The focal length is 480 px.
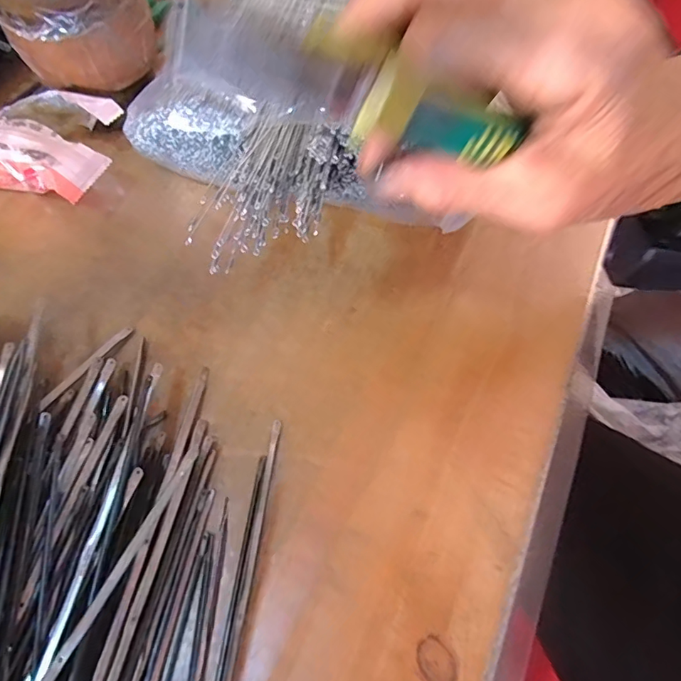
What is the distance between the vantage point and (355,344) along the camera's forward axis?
0.932ft

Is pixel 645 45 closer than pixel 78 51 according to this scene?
Yes

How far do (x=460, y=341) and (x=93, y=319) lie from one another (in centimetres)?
21.8

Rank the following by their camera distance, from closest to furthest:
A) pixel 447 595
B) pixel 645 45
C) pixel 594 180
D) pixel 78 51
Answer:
pixel 645 45 → pixel 594 180 → pixel 447 595 → pixel 78 51

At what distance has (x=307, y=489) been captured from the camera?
25.3 cm

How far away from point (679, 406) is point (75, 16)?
595mm

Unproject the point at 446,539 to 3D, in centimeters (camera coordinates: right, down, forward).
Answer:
(5.2, 9.9, 24.9)

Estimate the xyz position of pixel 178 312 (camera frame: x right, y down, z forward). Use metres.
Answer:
(-0.098, -0.017, 0.285)

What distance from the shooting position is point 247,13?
0.30 m

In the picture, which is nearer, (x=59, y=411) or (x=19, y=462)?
(x=19, y=462)

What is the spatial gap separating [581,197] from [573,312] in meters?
0.16

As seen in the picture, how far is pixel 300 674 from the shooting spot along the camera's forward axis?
224 millimetres

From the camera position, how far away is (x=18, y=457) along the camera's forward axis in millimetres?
208

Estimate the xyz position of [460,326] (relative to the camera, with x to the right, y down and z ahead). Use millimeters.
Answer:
(71, -9, 293)

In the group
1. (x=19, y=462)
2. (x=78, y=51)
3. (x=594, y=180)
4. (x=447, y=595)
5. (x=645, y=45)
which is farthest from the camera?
(x=78, y=51)

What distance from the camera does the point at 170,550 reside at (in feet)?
0.76

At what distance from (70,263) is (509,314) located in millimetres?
273

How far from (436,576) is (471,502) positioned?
40mm

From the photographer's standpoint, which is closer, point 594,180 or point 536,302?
point 594,180

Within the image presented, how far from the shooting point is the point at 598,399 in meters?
0.48

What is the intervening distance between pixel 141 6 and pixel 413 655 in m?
0.39

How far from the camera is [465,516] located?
254 mm

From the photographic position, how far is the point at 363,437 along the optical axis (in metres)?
0.26
